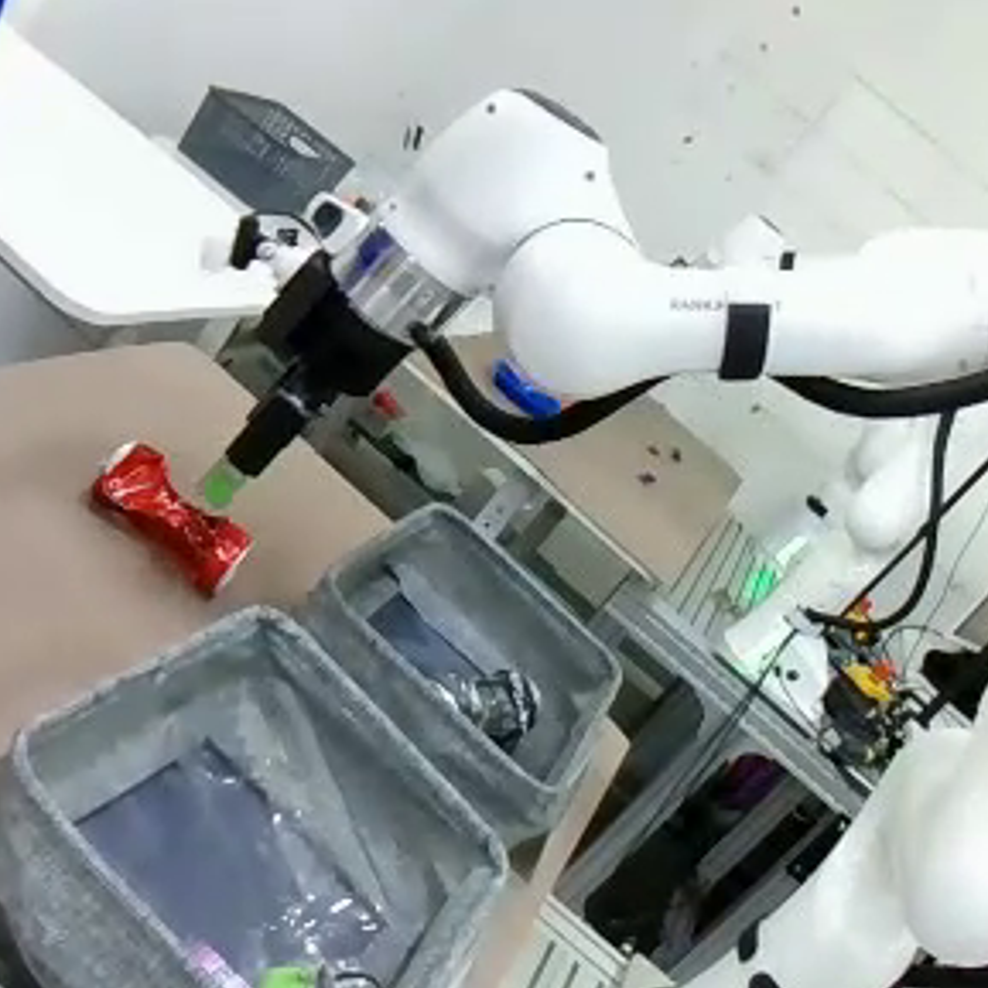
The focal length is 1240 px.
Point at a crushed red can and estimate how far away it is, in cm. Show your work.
Position in the image: (203, 541)
Edge pixels: (106, 463), (235, 565)
Size in the image = √((235 − 106)² + (565 − 463)²) = 164 px
Actual size ≈ 12.0 cm
Depth = focal length × actual size ÷ size in the image = 1240 × 12.0 ÷ 164 = 90.7 cm
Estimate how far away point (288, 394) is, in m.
0.794
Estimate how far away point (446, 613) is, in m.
1.070
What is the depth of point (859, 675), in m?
2.495
